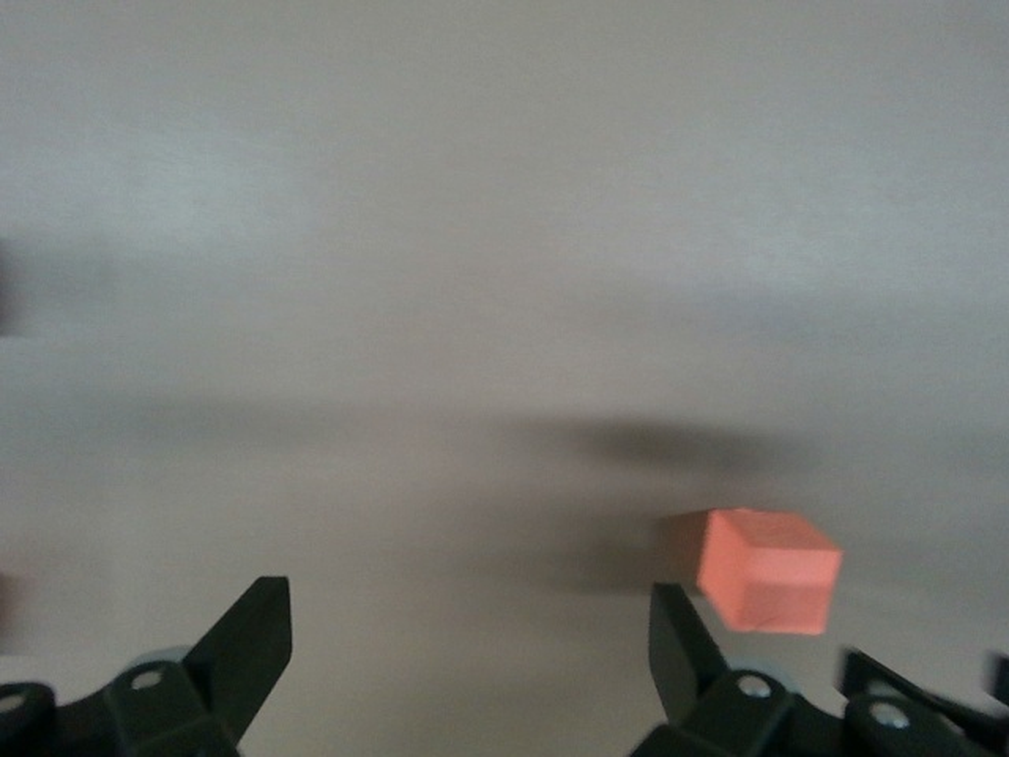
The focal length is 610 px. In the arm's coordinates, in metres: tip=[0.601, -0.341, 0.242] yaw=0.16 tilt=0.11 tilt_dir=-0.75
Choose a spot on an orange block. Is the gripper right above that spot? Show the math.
Orange block: pixel (765, 568)
Where the gripper would land: (468, 414)
Offset right in the picture ≈ 0.181 m
Offset up in the picture ≈ -0.093 m
Picture right, in the arm's axes = (cos(yaw), sin(yaw)) = (cos(0.16), sin(0.16)) = (0.987, 0.159)
Picture up, in the arm's axes = (-sin(yaw), cos(yaw)) = (-0.159, 0.987)
Move = offset right * picture right + offset up * picture up = 0.181 * (0.987, 0.159) + (-0.093) * (-0.159, 0.987) = (0.193, -0.063) m
Goal = tip + move = (0.601, -0.341) + (0.193, -0.063) = (0.794, -0.404) m
Length of the move = sqrt(0.193^2 + (-0.063)^2) = 0.203 m
Lined up (within 0.02 m)? 0.203 >= 0.02, so no
